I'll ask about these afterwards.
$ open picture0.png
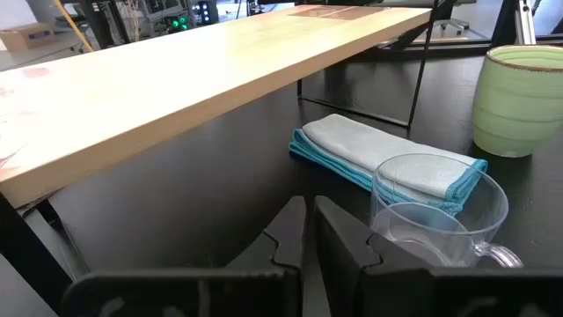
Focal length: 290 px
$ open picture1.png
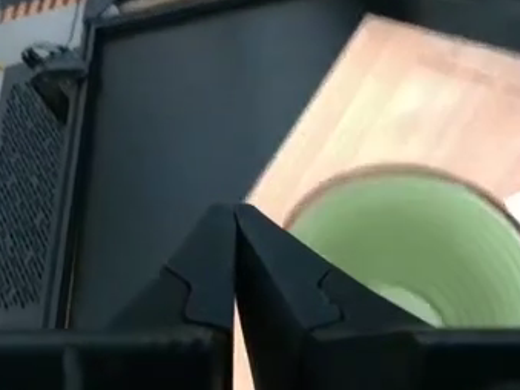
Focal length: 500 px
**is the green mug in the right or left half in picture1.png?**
Right

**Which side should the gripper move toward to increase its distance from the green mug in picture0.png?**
Left

